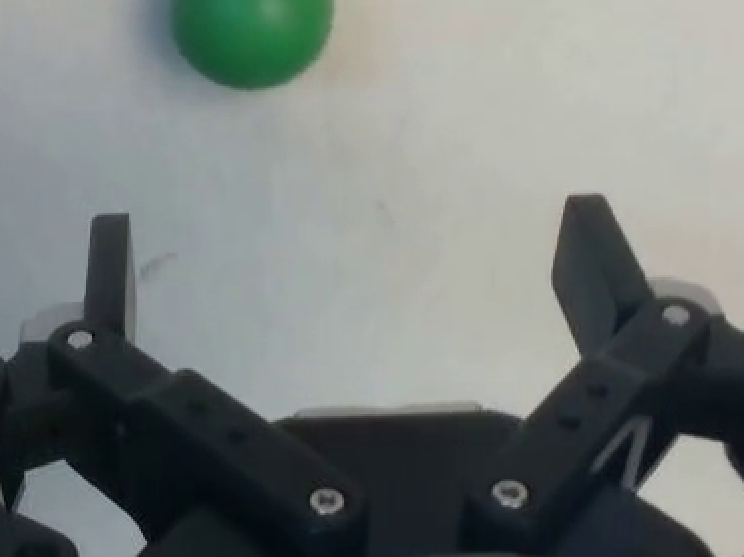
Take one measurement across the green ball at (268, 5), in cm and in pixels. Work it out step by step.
Real size ≈ 4.2 cm
Edges: (171, 5), (332, 5)
Size in the image = 332 - 171 = 161 px
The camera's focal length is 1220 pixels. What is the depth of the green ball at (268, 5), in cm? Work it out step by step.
Depth = focal length × real size / size in the image = 1220 × 4.2 / 161 = 31.8 cm
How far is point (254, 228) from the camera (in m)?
0.399
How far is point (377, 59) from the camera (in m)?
0.363
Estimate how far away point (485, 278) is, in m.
0.411
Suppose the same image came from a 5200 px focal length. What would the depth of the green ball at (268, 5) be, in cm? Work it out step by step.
Depth = focal length × real size / size in the image = 5200 × 4.2 / 161 = 135.7 cm
